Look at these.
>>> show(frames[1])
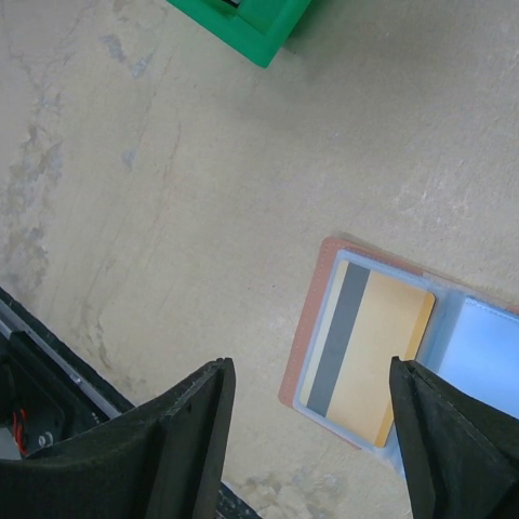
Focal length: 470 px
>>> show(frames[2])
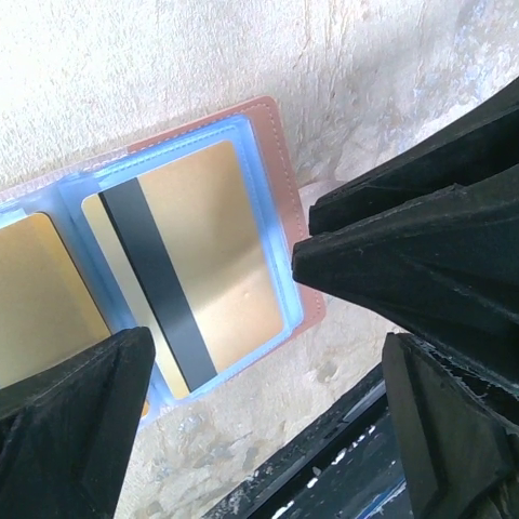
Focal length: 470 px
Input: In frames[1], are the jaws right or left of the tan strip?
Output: left
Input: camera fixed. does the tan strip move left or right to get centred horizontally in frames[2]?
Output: right
